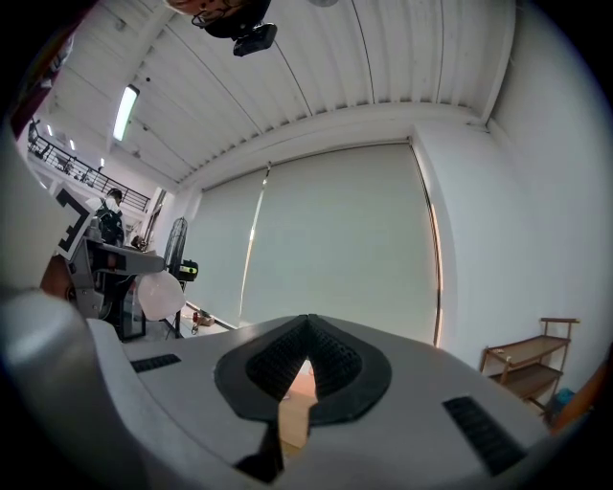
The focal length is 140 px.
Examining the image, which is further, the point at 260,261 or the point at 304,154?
the point at 304,154

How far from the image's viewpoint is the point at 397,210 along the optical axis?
1.088 metres

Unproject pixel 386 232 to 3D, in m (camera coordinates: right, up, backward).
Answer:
(0.620, 0.075, -1.077)

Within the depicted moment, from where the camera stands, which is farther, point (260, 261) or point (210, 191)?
point (210, 191)

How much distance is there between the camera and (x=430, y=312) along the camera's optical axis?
0.803 metres

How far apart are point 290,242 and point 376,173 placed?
3.491 ft

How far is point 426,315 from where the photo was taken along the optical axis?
808mm

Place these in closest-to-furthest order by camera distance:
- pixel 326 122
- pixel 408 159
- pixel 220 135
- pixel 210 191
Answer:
1. pixel 408 159
2. pixel 326 122
3. pixel 220 135
4. pixel 210 191

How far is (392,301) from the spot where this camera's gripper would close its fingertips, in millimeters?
1094

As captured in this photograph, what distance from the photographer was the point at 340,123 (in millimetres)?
1268

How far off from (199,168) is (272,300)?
2824mm

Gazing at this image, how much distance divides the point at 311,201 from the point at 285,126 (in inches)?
43.12

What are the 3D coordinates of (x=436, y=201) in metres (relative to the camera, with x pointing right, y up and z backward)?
(1.011, 0.318, -0.909)

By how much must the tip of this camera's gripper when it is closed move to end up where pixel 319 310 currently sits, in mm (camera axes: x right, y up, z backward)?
(90, -499, -980)

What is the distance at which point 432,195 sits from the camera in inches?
37.88

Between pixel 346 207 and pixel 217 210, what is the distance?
192.1cm

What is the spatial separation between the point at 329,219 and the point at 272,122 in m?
1.483

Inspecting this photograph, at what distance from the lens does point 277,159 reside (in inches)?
69.06

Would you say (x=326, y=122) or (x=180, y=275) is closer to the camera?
(x=180, y=275)

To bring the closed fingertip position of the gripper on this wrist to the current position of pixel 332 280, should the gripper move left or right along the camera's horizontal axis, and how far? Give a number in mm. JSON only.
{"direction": "right", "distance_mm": 197}

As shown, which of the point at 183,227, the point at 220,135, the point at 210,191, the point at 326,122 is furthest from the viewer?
the point at 210,191

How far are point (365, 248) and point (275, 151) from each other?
5.244ft

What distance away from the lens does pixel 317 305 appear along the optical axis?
110.3 cm

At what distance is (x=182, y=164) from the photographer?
82.06 inches

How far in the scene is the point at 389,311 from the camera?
2.994 ft

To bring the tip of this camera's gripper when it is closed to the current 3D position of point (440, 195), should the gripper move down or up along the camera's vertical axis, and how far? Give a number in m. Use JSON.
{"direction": "up", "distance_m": 0.398}

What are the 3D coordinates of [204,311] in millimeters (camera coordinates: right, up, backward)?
(-1395, -938, -1575)
